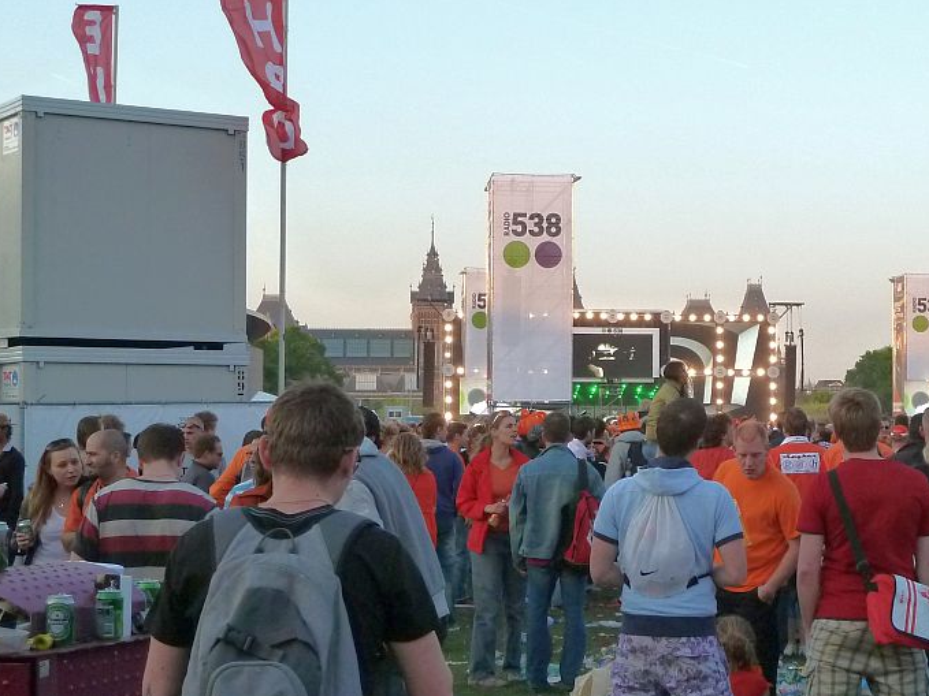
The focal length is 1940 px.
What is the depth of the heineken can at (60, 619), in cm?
466.0
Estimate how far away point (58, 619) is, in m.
4.627
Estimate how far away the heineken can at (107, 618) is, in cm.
476.0
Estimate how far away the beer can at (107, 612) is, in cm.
476.0
